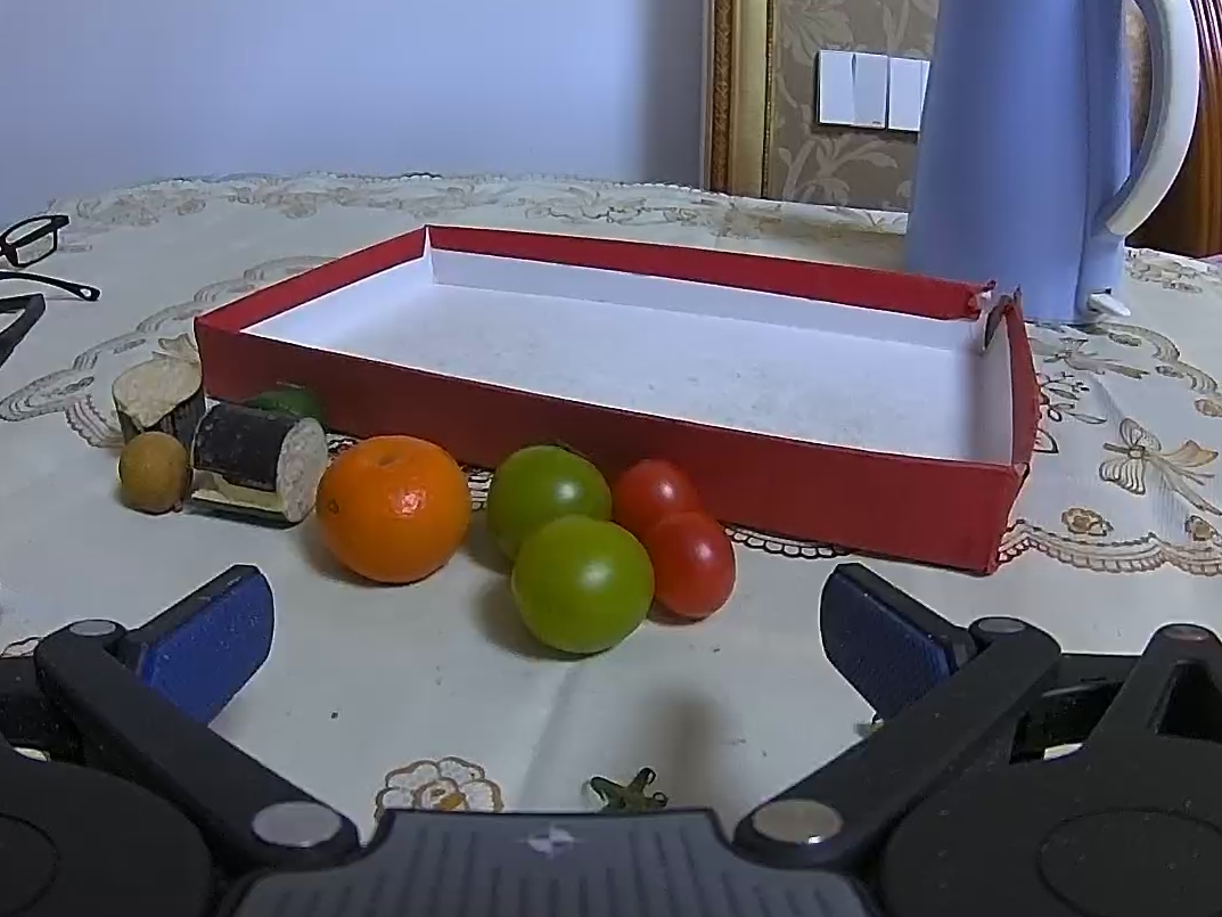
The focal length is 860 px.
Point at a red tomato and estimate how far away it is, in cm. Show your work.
Pixel: (694, 554)
Endpoints: (681, 512), (703, 617)
Size in pixels = sqrt((703 - 681)^2 + (617 - 512)^2) = 107 px
True size ≈ 2.8 cm
Depth = focal length * true size / size in pixels = 860 * 2.8 / 107 = 22.5 cm
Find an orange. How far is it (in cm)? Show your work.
Pixel: (390, 497)
Endpoints: (316, 509), (470, 509)
Size in pixels = 470 - 316 = 154 px
True size ≈ 4.3 cm
Depth = focal length * true size / size in pixels = 860 * 4.3 / 154 = 24.0 cm
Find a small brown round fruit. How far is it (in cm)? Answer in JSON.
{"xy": [156, 466], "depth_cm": 25.8}
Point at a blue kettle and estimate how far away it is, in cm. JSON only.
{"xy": [1028, 178], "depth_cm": 42.0}
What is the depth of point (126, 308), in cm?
47.0
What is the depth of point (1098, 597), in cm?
20.7
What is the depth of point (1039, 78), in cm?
40.2
